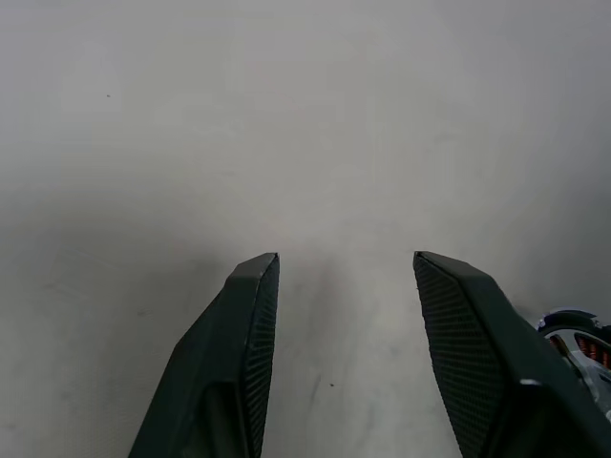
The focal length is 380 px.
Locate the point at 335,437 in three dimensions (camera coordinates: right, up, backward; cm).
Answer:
(0.9, -5.9, -10.6)

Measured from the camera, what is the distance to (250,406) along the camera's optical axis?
6.3 cm

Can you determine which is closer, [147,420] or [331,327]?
[147,420]

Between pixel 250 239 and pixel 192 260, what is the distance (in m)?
0.02

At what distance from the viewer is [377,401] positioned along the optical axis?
0.371 feet

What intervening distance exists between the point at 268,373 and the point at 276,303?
0.059ft

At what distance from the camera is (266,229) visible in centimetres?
12.9

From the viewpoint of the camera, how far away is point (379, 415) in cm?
11.1

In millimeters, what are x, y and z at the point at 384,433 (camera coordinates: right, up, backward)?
(23, -60, -109)

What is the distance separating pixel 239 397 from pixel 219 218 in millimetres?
76

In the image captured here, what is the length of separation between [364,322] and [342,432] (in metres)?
0.03

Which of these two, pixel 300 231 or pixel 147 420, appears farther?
pixel 300 231

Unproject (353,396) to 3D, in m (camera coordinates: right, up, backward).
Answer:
(0.014, -0.050, -0.112)

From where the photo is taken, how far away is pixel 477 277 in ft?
0.25

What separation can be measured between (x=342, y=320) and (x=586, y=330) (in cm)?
7.4

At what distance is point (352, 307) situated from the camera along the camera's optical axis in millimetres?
124

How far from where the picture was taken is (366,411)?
4.37 inches

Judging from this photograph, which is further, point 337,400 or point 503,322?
point 337,400

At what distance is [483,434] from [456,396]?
11 millimetres

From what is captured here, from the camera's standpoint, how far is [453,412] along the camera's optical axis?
0.245 ft

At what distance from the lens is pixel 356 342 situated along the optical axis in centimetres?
11.9
